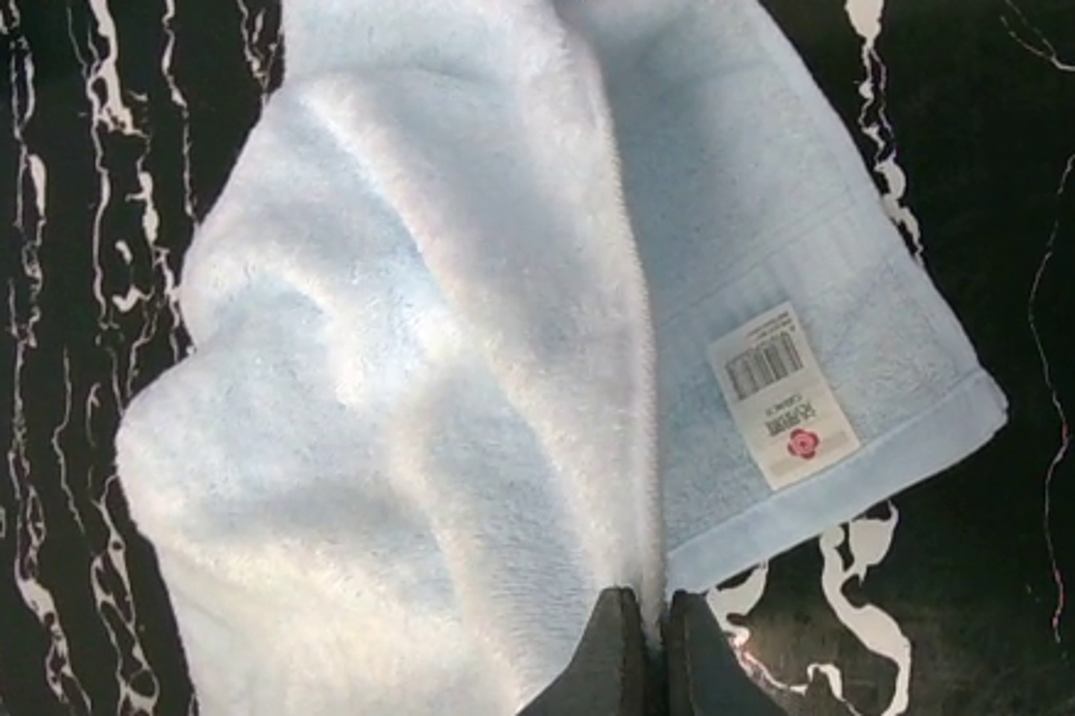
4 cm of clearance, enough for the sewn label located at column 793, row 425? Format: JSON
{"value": true}
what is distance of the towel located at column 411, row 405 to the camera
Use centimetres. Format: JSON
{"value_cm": 21.0}
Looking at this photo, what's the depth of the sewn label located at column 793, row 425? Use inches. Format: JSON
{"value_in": 11.3}
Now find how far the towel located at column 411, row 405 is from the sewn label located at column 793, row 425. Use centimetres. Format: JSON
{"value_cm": 12.1}
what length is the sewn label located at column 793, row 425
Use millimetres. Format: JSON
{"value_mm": 49}
